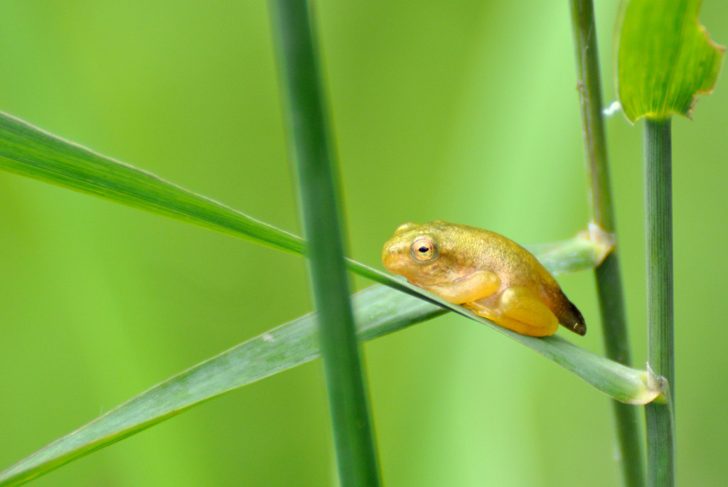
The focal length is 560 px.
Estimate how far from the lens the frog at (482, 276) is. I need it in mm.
About 48 millimetres from the camera.
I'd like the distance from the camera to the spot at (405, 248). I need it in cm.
Depth: 5.0 centimetres.
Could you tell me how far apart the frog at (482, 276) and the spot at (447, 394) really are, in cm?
It's about 1.4 centimetres.
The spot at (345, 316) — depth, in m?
Roughly 0.018 metres.
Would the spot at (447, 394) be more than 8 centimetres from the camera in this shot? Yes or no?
No
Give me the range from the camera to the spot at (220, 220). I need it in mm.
25 millimetres from the camera.
